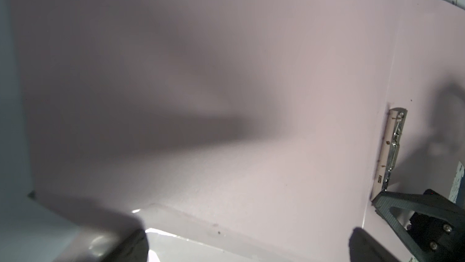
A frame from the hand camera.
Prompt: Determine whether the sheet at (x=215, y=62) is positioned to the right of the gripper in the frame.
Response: no

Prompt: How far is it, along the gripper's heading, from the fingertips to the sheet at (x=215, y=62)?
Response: 3.8 cm

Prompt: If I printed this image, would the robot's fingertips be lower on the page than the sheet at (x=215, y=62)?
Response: yes

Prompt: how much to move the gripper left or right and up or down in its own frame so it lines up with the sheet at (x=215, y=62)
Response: left 1.4 cm / up 6.7 cm

